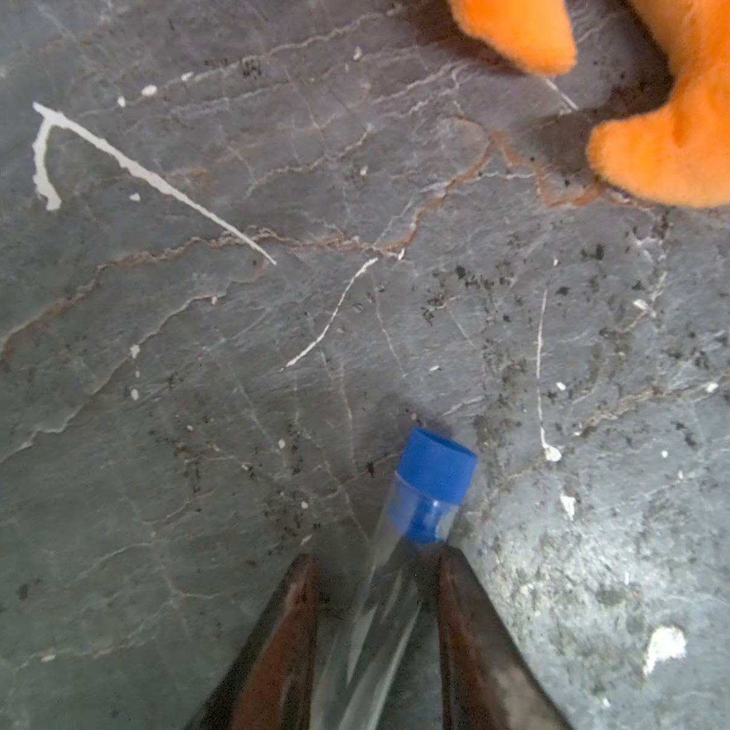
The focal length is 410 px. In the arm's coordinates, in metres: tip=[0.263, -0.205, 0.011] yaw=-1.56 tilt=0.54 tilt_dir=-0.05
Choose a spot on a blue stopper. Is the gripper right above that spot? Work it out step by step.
Blue stopper: at (436, 467)
Spot straight below the gripper: (377, 579)
Offset right in the picture ~ 0.012 m
Offset up in the picture ~ 0.026 m
Picture right, in the arm's axes = (cos(yaw), sin(yaw)) = (cos(-1.56), sin(-1.56)) = (0.011, -1.000)
Picture up, in the arm's axes = (-sin(yaw), cos(yaw)) = (1.000, 0.011)
Move = offset right * picture right + offset up * picture up = 0.012 * (0.011, -1.000) + 0.026 * (1.000, 0.011) = (0.026, -0.012) m
Goal = tip + move = (0.263, -0.205) + (0.026, -0.012) = (0.289, -0.217) m
Distance to move = sqrt(0.026**2 + (-0.012)**2) = 0.029 m
Lined up (within 0.02 m)? 0.029 >= 0.02, so no
